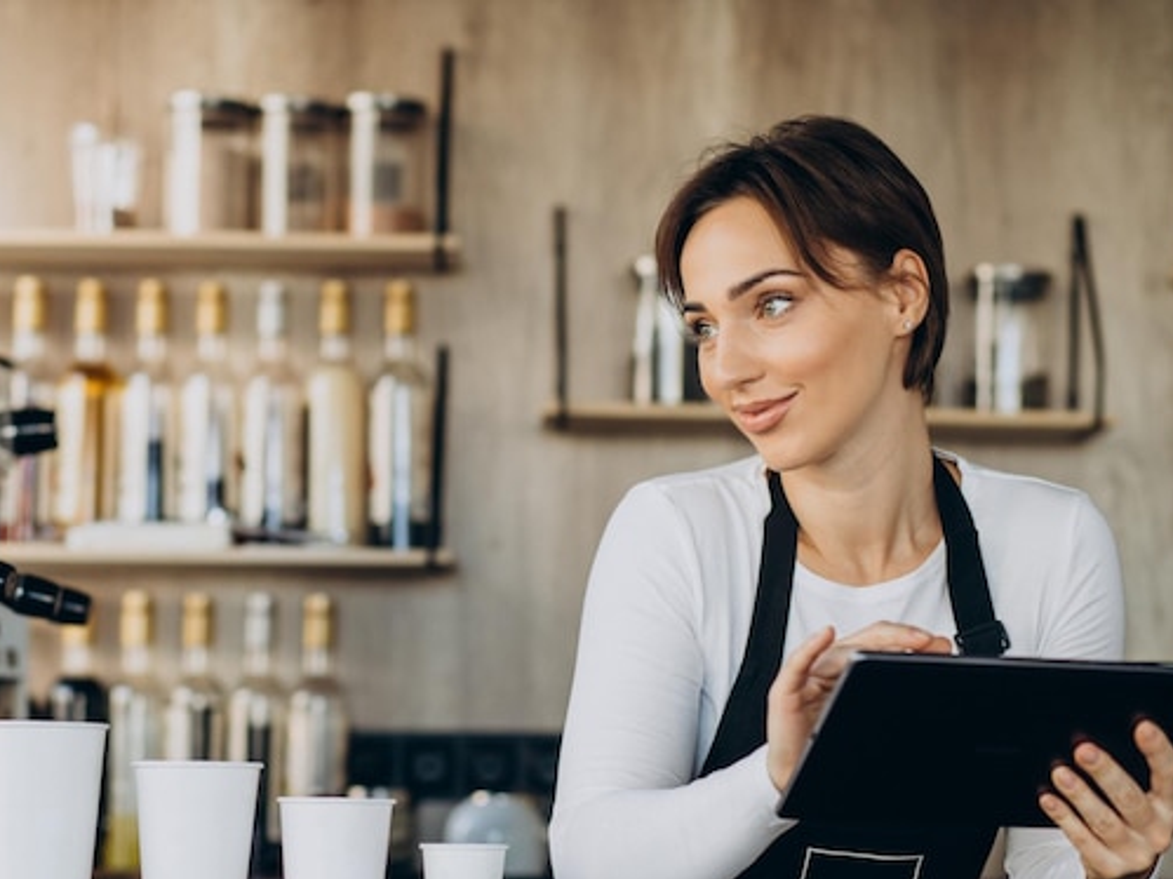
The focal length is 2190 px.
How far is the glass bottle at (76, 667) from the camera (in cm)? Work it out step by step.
Endpoints: (78, 625), (78, 721)
Real span ≈ 15.8 cm
Span in pixels = 721 - 625 = 96 px
Distance = focal length × real span / span in pixels = 2190 × 15.8 / 96 = 360.4 cm
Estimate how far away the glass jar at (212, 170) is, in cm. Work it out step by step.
Endpoints: (193, 90), (192, 233)
Real span ≈ 24.2 cm
Span in pixels = √((193 - 192)² + (233 - 90)²) = 143 px
Distance = focal length × real span / span in pixels = 2190 × 24.2 / 143 = 370.6 cm
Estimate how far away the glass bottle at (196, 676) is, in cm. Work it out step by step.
Endpoints: (200, 592), (192, 760)
Real span ≈ 28.0 cm
Span in pixels = √((200 - 192)² + (760 - 592)²) = 168 px
Distance = focal length × real span / span in pixels = 2190 × 28.0 / 168 = 365.0 cm
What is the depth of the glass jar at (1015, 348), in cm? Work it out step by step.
Endpoints: (1011, 262), (1007, 415)
Real span ≈ 25.8 cm
Span in pixels = √((1011 - 1007)² + (415 - 262)²) = 153 px
Distance = focal length × real span / span in pixels = 2190 × 25.8 / 153 = 369.3 cm
